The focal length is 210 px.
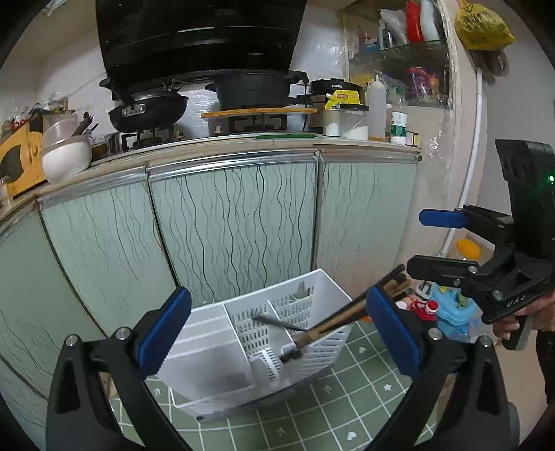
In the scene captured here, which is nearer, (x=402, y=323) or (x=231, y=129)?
(x=402, y=323)

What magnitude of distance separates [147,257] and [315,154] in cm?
55.6

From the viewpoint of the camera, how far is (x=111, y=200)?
434 mm

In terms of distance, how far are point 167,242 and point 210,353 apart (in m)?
0.444

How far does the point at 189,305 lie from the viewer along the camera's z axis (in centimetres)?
10.4

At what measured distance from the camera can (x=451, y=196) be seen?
21.75 inches

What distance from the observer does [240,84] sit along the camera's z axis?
1.969ft

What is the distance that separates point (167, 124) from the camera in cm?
64.0

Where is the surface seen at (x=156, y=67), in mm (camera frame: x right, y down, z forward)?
(-547, -738, 636)

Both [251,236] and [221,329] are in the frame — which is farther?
[251,236]

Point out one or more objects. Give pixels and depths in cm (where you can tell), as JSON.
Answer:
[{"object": "black pot", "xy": [253, 87], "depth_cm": 60.5}, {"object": "white plastic utensil holder", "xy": [309, 302], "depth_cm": 29.5}, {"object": "wok", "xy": [149, 108], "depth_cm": 50.7}, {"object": "white bowl", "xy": [66, 156]}]

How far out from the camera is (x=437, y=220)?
0.184 meters

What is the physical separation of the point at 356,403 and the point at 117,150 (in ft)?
3.844

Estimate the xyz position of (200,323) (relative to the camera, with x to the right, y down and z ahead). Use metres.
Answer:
(-0.080, 0.097, 0.199)

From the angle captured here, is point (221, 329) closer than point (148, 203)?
Yes

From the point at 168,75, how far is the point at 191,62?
13.0cm

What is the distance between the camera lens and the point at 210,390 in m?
0.196

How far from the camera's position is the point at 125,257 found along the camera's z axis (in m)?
0.513
